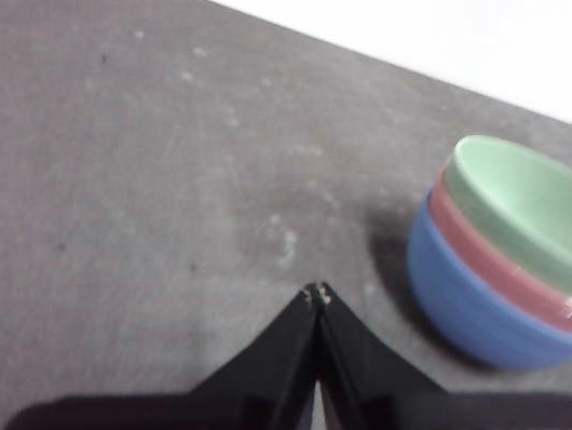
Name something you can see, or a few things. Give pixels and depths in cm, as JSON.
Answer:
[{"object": "blue bowl", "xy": [481, 313], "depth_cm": 28.2}, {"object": "red bowl", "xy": [503, 270], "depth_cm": 26.2}, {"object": "green bowl", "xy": [546, 216], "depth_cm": 37.5}]

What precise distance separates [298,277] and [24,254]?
0.164 m

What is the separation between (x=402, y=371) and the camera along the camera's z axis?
0.085 metres

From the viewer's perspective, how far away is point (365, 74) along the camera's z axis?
75.2cm

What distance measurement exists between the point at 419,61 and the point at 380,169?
43.3 cm

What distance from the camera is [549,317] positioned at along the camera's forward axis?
26.2 centimetres

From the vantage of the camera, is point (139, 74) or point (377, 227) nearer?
point (377, 227)

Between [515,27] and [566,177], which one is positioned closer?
[566,177]

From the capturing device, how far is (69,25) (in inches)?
19.81

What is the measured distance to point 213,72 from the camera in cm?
54.7

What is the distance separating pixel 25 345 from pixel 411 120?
558mm

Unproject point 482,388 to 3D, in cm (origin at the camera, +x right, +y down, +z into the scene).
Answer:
(12.9, 11.4, 31.9)

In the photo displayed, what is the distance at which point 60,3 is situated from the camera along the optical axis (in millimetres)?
537

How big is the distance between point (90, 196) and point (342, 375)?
0.917 feet

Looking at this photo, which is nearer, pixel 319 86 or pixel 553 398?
pixel 553 398

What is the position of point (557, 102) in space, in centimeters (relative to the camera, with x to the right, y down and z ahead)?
(55.9, -23.3, 97.6)

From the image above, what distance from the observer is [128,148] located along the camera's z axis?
38.1cm

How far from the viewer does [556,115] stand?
3.267ft
